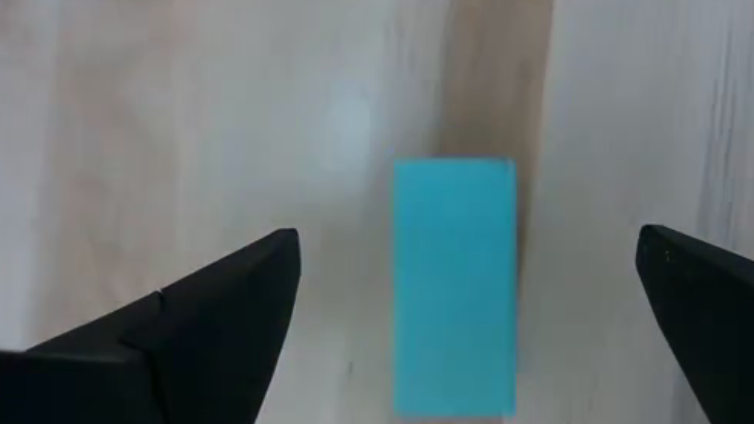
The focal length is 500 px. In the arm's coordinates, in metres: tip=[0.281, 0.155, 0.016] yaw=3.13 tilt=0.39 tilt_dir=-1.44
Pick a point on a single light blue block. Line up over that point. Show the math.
Single light blue block: at (454, 285)
Going straight down, the gripper lands at: (468, 246)
Error right in the image ≈ -0.004 m
Error up in the image ≈ -0.009 m
Image right, in the arm's axes = (cos(yaw), sin(yaw)) = (cos(3.13), sin(3.13)) = (-1.000, 0.012)
Image up, in the arm's axes = (-sin(yaw), cos(yaw)) = (-0.012, -1.000)
Move = error right × image right + error up × image up = -0.004 × (-1.000, 0.012) + (-0.009) × (-0.012, -1.000) = (0.004, 0.009) m
New position = tip + move = (0.281, 0.155) + (0.004, 0.009) = (0.285, 0.164) m
Distance to move = √(0.004² + 0.009²) = 0.010 m
Lined up already (within 0.02 m)? 0.010 < 0.02, so yes
